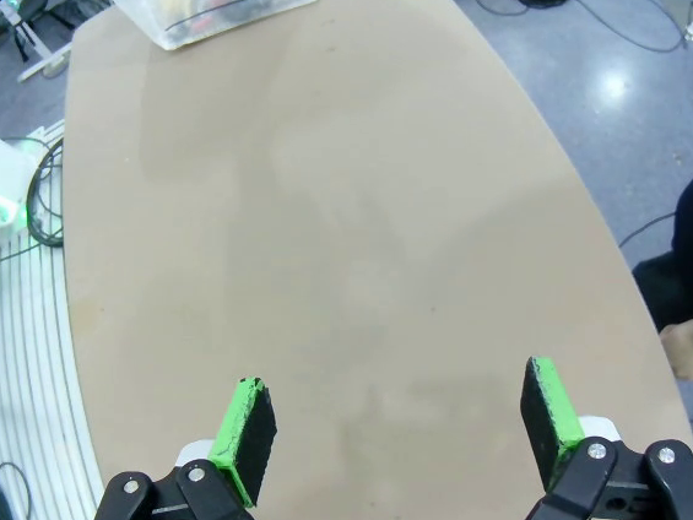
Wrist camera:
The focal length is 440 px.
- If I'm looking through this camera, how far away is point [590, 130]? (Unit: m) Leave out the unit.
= 1.322
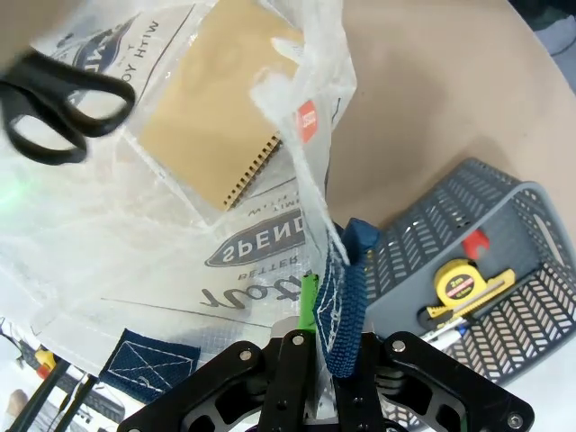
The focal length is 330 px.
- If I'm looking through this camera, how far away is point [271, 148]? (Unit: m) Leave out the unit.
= 0.347
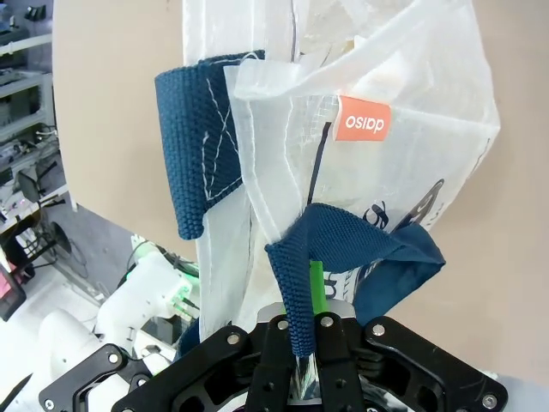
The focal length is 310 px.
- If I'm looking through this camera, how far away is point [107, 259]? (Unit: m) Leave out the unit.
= 2.263
